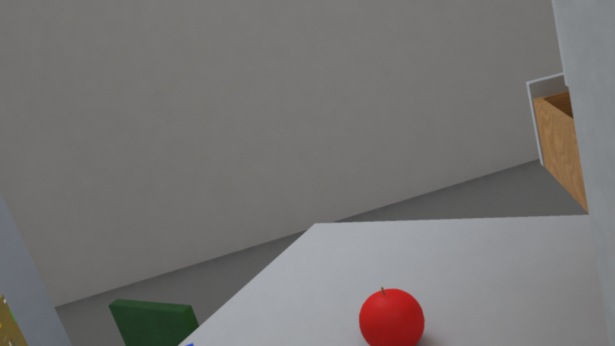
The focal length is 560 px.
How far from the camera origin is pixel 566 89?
2.040ft

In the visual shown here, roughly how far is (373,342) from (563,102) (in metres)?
0.338

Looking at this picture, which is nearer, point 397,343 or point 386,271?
point 397,343

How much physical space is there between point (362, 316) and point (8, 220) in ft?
6.991

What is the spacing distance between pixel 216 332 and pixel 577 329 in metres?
0.468

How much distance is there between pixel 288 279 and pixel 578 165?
0.504m

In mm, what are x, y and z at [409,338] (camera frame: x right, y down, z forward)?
(110, 180, 603)

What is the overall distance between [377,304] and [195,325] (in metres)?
1.794

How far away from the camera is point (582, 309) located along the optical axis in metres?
0.612

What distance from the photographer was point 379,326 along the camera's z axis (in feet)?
1.980

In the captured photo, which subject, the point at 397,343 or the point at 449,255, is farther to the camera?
the point at 449,255

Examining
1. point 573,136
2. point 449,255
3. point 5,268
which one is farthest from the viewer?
point 5,268

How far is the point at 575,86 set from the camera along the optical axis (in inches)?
14.52

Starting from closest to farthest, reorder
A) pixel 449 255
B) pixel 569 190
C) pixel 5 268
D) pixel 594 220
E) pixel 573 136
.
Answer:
pixel 594 220 → pixel 573 136 → pixel 569 190 → pixel 449 255 → pixel 5 268

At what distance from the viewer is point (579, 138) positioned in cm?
38.8

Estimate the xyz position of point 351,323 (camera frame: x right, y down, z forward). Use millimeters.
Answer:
(57, 194, 717)

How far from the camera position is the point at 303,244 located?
1009 millimetres

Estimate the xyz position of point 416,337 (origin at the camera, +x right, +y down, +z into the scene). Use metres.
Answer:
(0.120, 0.180, 0.610)

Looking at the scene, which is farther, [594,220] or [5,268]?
[5,268]

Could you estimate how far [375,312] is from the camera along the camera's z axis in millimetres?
610

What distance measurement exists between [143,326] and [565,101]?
2176mm

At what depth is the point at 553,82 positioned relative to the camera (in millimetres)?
621

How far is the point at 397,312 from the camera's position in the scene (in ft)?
1.979
